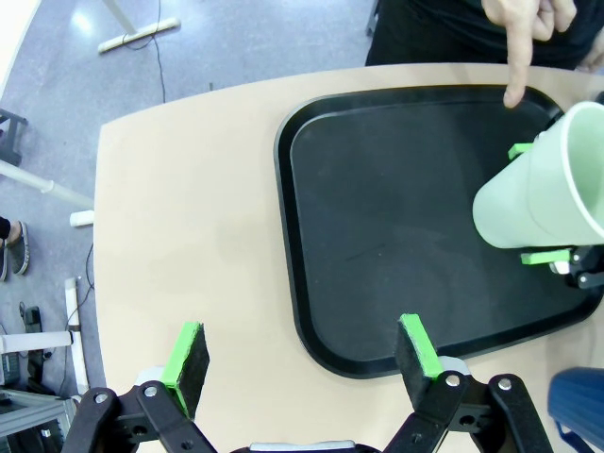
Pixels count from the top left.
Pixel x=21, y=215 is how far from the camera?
Approx. 132.4 centimeters.
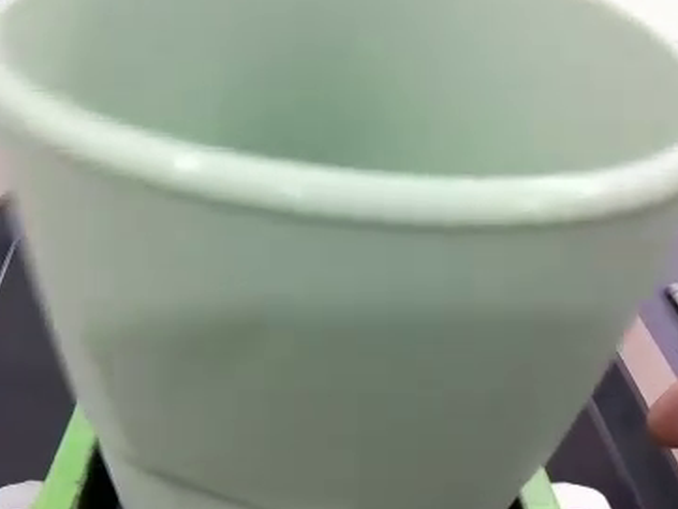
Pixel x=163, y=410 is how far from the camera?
Approx. 6.1 centimeters.
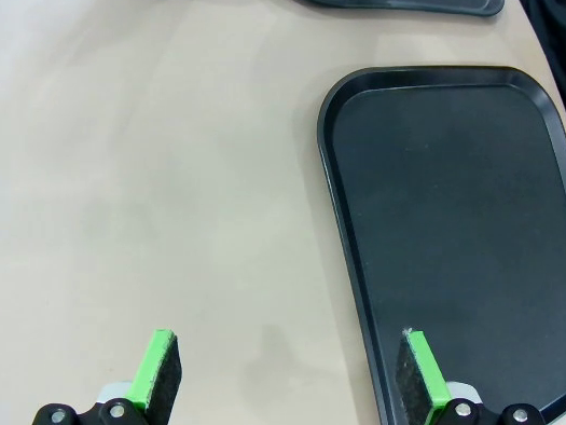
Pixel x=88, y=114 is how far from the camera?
Approx. 26.0 centimeters.
